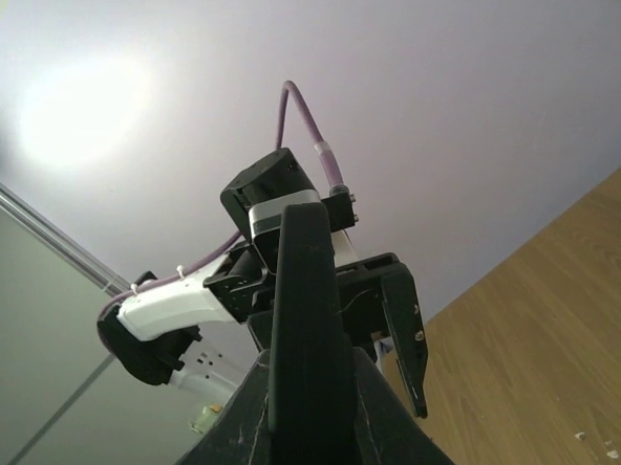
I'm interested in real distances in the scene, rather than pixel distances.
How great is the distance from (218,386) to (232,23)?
572 mm

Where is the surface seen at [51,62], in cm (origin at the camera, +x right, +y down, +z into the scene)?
(-45.9, -30.3, 71.9)

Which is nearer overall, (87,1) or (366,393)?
(366,393)

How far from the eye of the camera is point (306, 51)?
0.689 m

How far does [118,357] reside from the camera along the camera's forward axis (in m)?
0.508

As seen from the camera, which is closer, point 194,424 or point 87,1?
point 87,1

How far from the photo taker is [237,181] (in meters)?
0.334

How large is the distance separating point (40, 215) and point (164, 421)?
58.8cm

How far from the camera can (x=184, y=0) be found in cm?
67.3

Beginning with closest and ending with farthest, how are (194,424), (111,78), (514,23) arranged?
(514,23) < (111,78) < (194,424)

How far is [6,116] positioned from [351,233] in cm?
68.5

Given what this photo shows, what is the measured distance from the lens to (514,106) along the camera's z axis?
2.289 feet

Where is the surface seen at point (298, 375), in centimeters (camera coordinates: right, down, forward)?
(-0.2, 2.3, 6.6)

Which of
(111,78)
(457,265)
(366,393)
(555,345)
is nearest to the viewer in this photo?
(366,393)

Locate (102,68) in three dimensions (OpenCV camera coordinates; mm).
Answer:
(-368, -290, 718)

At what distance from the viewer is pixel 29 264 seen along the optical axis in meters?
0.877

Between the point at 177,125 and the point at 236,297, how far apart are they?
48.1 cm

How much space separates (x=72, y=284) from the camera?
0.892m

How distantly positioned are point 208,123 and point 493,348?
604mm

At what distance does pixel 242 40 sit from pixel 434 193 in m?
0.433

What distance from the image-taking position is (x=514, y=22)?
65.3 cm

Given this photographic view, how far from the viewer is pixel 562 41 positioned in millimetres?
657

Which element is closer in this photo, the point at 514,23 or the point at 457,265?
the point at 514,23
